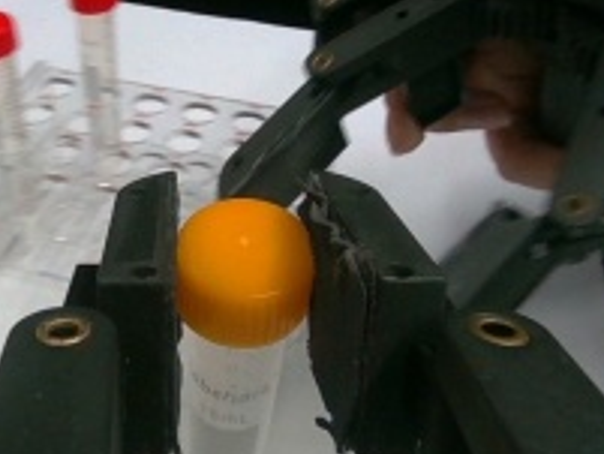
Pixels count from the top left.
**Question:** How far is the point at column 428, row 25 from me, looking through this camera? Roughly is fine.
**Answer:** 18 cm.

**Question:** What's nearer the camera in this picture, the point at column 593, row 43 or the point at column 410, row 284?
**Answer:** The point at column 410, row 284.

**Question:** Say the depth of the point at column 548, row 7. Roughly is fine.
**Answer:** 18 cm.

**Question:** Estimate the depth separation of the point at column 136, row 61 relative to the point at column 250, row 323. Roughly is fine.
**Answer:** 37 cm.

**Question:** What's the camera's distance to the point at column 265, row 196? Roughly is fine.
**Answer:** 18 cm.

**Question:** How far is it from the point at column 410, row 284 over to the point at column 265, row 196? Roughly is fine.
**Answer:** 11 cm.

